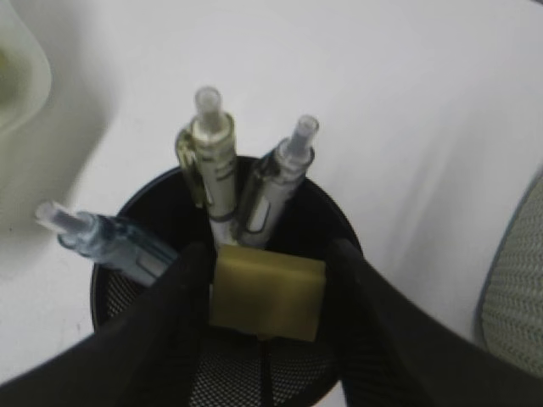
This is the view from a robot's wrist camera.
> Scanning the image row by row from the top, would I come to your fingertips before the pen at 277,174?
no
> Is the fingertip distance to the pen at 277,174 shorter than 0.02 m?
no
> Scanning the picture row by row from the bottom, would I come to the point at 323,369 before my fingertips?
yes
